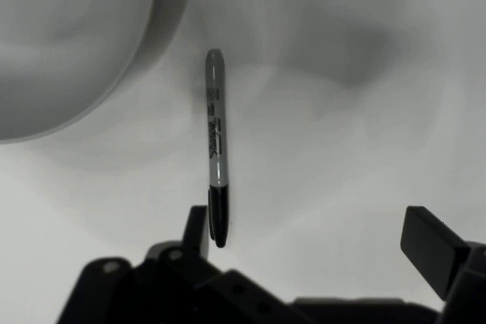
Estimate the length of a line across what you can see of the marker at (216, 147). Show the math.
Actual size ≈ 14.1 cm
Edge pixels: (215, 49), (219, 247)
Size in pixels = √((219 − 215)² + (247 − 49)²) = 198 px
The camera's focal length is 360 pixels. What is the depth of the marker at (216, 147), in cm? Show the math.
Depth = focal length × actual size ÷ size in pixels = 360 × 14.1 ÷ 198 = 25.6 cm
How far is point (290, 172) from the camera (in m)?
0.254
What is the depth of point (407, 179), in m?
0.257
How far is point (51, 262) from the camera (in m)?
0.280
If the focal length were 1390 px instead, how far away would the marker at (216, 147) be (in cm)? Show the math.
Depth = focal length × actual size ÷ size in pixels = 1390 × 14.1 ÷ 198 = 99.0 cm
